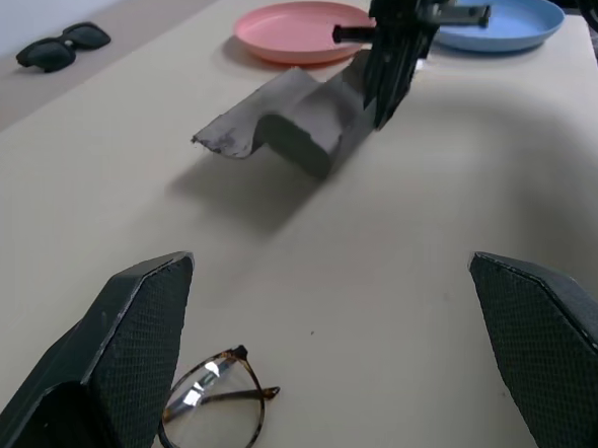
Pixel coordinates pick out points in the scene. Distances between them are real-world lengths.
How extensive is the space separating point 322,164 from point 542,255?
157 millimetres

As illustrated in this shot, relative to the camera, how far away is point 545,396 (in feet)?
0.236

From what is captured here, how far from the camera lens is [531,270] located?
82 millimetres

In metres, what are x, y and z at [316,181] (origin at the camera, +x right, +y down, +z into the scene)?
(0.014, -0.034, 0.326)

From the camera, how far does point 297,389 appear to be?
0.205m

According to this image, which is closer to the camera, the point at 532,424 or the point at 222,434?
the point at 532,424

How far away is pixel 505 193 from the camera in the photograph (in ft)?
1.010

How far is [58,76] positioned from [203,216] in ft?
1.250

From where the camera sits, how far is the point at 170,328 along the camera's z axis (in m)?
0.083

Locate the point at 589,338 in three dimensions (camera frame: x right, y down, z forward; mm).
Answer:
(45, 18, 62)

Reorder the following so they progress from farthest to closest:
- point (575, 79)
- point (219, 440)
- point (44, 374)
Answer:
point (575, 79) → point (219, 440) → point (44, 374)

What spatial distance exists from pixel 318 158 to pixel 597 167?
234 millimetres

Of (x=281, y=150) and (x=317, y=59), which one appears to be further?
(x=317, y=59)

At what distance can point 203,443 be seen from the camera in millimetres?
188

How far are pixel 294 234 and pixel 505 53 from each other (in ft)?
1.314

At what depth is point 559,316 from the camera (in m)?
0.069

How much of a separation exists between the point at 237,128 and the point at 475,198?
19.2cm

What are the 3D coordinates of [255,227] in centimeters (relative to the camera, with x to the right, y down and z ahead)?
(-3.2, 0.2, 29.3)

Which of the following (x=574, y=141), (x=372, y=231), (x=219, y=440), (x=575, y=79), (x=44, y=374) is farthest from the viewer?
(x=575, y=79)

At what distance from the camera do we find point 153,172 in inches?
13.77

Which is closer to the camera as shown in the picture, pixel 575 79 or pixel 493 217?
pixel 493 217

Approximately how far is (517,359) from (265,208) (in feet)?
0.788

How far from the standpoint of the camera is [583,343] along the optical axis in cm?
6.3
